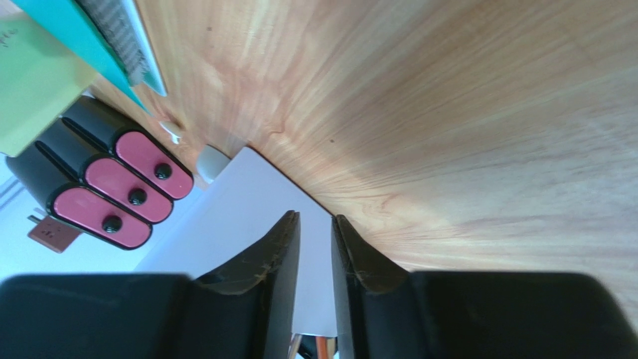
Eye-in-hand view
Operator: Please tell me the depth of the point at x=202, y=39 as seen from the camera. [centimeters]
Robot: ~14.3 cm
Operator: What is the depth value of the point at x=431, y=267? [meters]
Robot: ~0.209 m
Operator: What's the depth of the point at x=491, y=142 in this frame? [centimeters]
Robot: ~8.9 cm
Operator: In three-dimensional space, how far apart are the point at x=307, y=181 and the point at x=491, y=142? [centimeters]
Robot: ~14.3 cm
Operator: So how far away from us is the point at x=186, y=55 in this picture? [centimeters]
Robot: ~16.8 cm
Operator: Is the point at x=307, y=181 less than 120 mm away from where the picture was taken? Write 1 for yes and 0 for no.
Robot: 0
